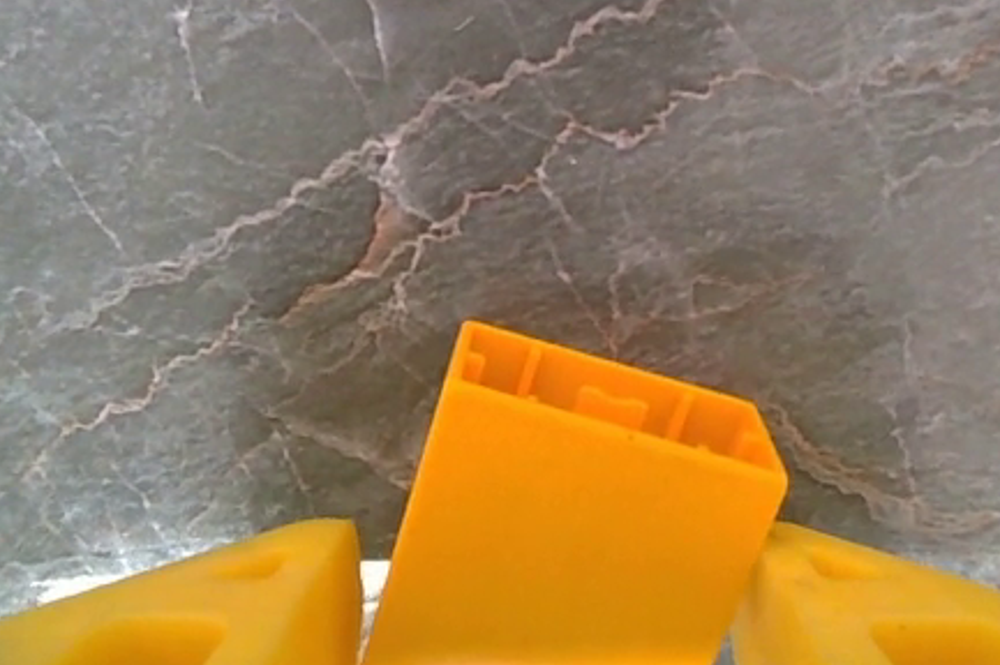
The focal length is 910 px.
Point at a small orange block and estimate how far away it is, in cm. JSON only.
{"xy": [594, 504], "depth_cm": 7.8}
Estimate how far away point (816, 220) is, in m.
0.089
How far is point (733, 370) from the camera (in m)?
0.093
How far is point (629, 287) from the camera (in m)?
0.091
